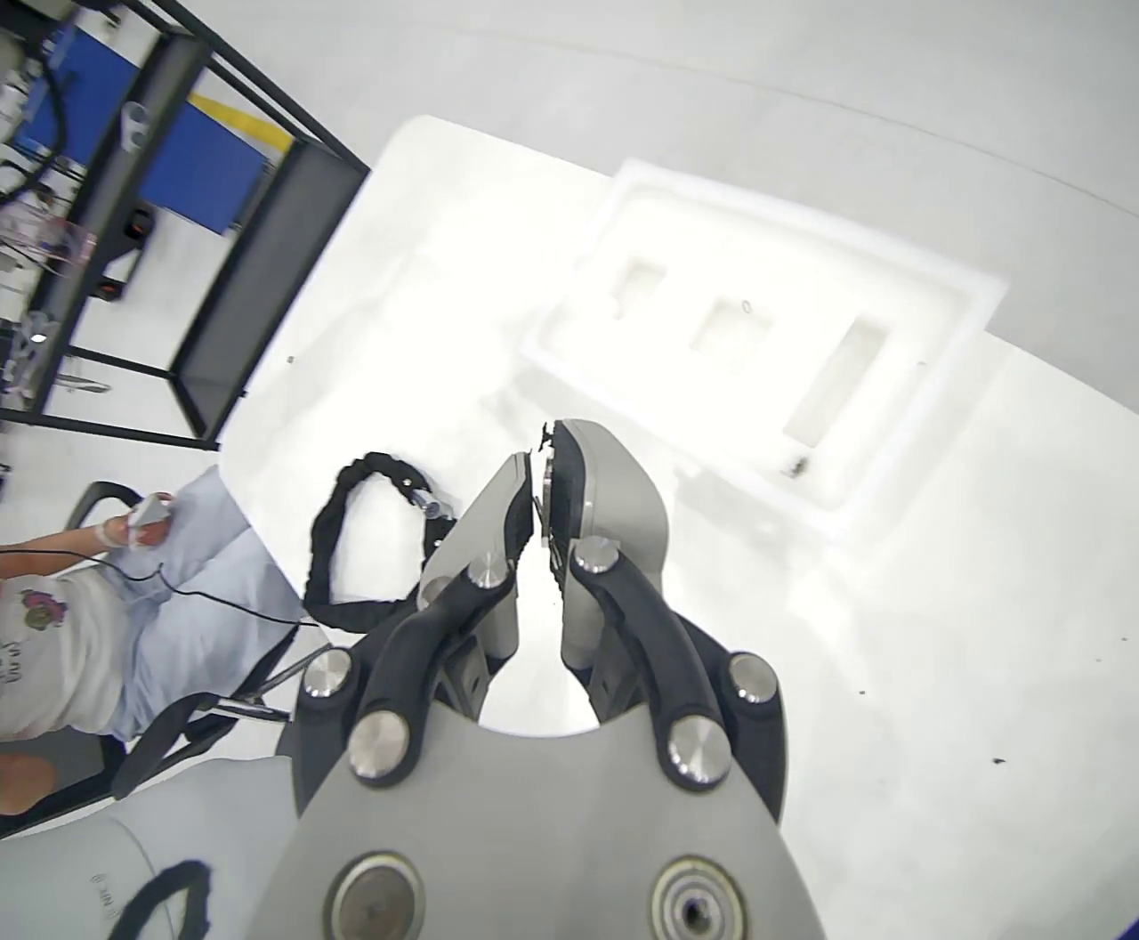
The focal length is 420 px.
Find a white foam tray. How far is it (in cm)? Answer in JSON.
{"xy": [788, 344], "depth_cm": 31.6}
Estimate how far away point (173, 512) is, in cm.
76.8
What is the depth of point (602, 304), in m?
0.381
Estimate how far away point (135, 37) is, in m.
2.277
